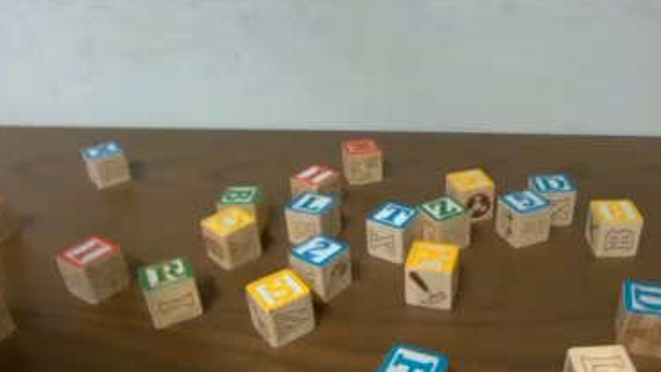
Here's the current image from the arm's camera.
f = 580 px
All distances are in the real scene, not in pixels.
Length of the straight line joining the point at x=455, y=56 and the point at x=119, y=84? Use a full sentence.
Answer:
A string stretched from the point at x=455, y=56 to the point at x=119, y=84 would measure 36.4 centimeters.
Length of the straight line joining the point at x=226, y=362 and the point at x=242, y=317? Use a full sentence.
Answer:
A string stretched from the point at x=226, y=362 to the point at x=242, y=317 would measure 4.0 centimeters.
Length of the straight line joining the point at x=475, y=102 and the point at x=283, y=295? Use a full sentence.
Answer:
A string stretched from the point at x=475, y=102 to the point at x=283, y=295 would measure 34.0 centimeters.
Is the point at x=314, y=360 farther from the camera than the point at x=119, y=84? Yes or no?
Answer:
No.
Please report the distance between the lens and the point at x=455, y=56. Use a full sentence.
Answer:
In camera coordinates, the point at x=455, y=56 has a depth of 57.7 centimeters.
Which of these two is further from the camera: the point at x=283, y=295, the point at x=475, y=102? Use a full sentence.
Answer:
As for the point at x=283, y=295 and the point at x=475, y=102, the farther away is the point at x=475, y=102.
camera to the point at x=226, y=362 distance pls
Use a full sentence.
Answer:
As far as I can tell, the point at x=226, y=362 is 34.5 centimeters from the camera.
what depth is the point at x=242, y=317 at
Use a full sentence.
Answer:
Along the camera's viewing axis, the point at x=242, y=317 is 38.0 centimeters out.
